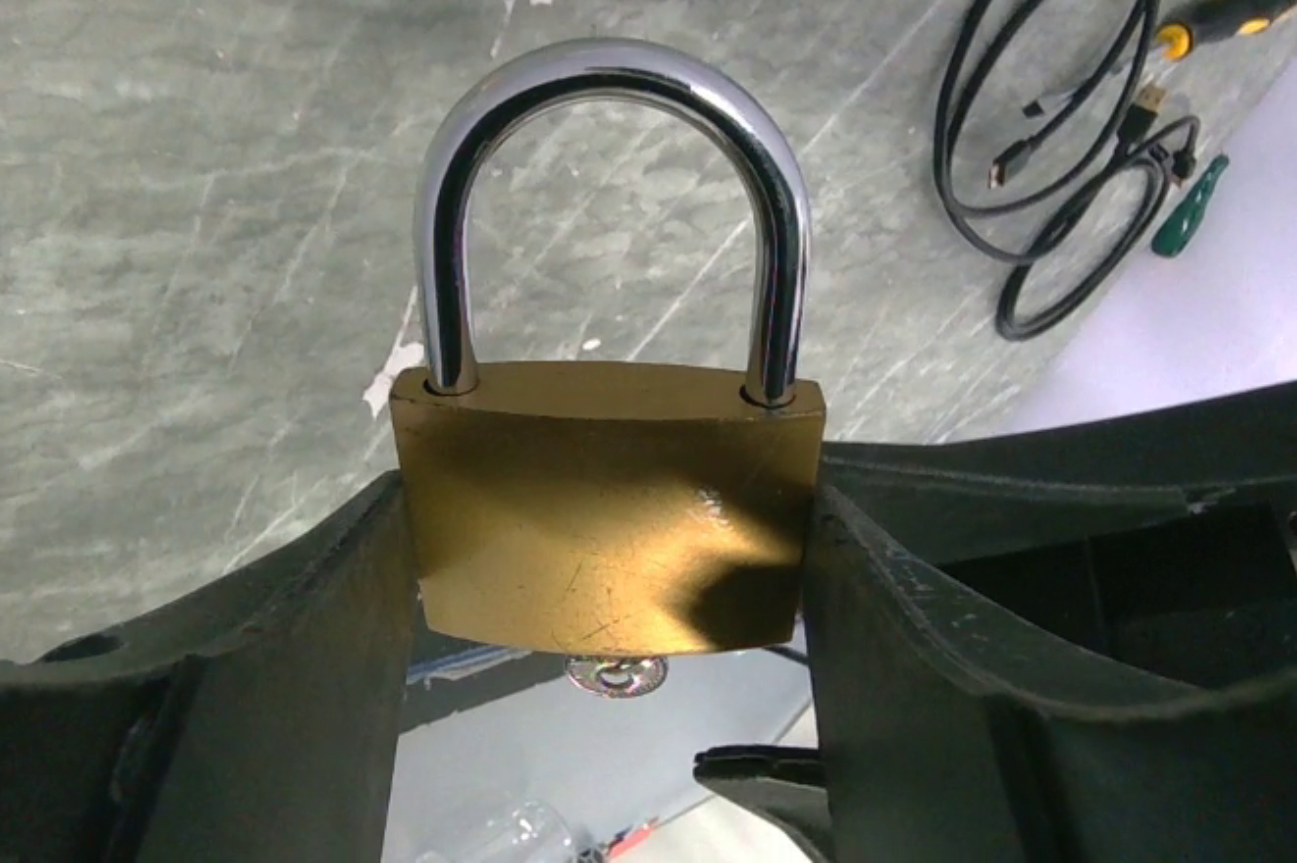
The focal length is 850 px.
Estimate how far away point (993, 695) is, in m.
0.063
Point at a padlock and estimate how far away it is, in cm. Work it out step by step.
Location: (609, 479)
Endpoints: (426, 348), (797, 348)
Apparent size = 797 - 426 = 371 px
True size ≈ 5.4 cm
Depth = focal length · true size / apparent size = 850 · 5.4 / 371 = 12.4 cm
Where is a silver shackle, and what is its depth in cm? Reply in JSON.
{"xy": [632, 69], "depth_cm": 10.2}
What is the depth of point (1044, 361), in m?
0.699
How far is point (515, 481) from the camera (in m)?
0.130
